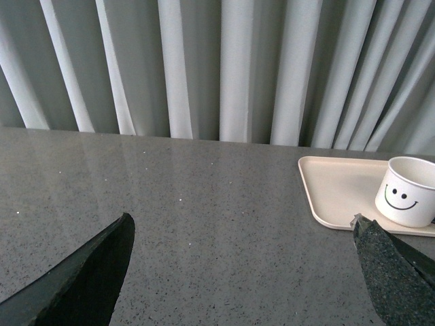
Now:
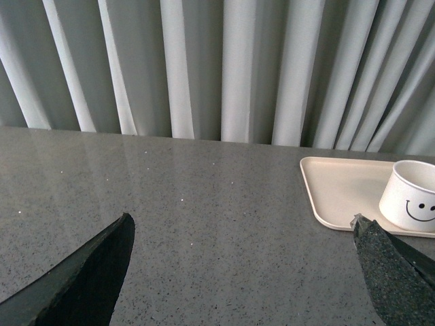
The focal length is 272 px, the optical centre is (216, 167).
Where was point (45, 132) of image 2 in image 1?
[43, 132]
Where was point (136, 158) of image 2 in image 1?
[134, 158]
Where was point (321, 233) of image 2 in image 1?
[319, 233]
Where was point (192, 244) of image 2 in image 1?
[190, 244]
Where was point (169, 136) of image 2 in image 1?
[168, 136]
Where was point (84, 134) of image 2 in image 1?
[83, 135]
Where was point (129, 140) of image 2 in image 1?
[127, 140]
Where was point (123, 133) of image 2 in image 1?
[121, 133]
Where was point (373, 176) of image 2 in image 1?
[371, 176]
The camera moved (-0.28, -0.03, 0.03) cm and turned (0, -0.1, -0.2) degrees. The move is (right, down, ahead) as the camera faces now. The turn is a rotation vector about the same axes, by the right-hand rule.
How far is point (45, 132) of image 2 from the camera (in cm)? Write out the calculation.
Same point in image 1: (43, 132)
Lens distortion: small
Without the rotation = (43, 132) rotated by (0, 0.1, 0.2) degrees = (44, 131)
Shift in x = 44 - 45 = -1 px, too small to triangulate
Estimated depth ≈ 74.6 cm
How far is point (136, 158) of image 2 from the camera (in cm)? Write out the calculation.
Same point in image 1: (134, 158)
Lens distortion: small
Without the rotation = (134, 158) rotated by (0, 0.1, 0.2) degrees = (135, 158)
Shift in x = 135 - 136 = -1 px, too small to triangulate
Estimated depth ≈ 62.0 cm
